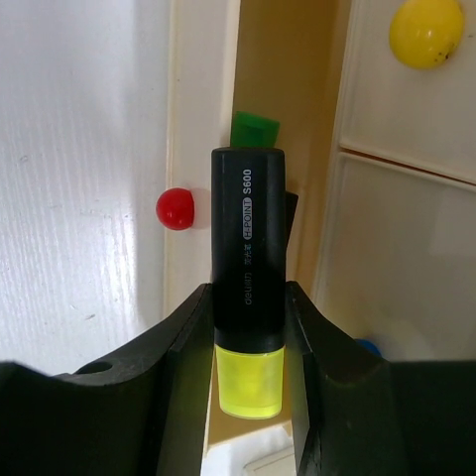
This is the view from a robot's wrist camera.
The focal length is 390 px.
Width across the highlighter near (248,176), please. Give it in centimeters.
2.5 cm
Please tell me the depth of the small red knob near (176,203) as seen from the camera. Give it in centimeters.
17.1 cm
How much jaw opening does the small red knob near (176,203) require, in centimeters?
1.7 cm
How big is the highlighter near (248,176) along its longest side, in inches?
3.7 in
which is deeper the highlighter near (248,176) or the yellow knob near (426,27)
the highlighter
